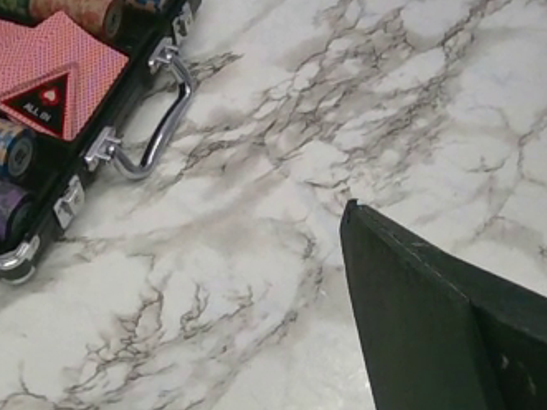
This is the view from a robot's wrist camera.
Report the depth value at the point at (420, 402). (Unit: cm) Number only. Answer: 11.1
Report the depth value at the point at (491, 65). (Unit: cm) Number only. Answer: 53.4
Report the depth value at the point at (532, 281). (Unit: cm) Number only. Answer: 42.9
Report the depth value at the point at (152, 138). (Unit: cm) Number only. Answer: 45.8
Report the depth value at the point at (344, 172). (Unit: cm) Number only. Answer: 46.5
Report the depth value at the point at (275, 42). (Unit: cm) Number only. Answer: 53.3
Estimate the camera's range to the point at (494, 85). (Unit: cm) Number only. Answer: 52.1
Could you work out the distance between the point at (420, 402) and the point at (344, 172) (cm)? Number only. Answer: 35.9
